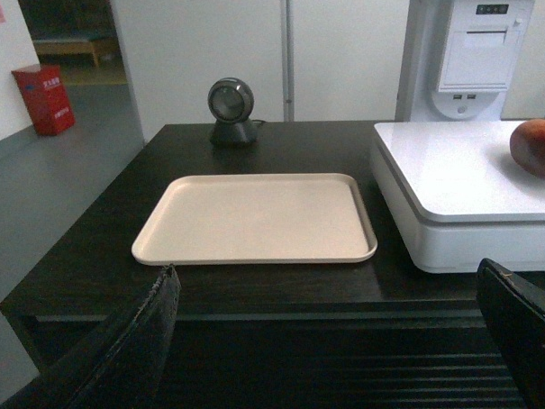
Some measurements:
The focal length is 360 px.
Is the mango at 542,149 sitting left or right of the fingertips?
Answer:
right
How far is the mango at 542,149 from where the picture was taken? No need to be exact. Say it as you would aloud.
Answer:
fifteen inches
